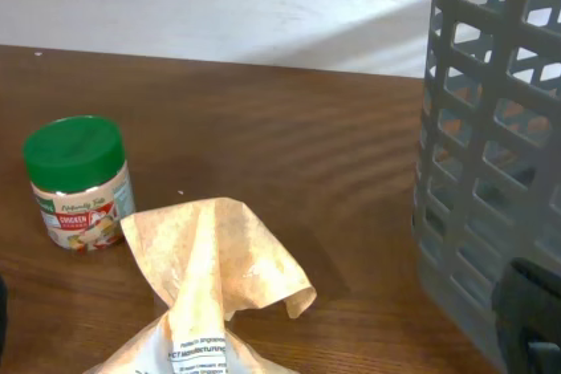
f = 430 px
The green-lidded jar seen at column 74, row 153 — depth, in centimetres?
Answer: Approx. 29.4cm.
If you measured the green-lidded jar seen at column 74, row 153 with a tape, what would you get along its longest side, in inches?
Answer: Approx. 4.0in.
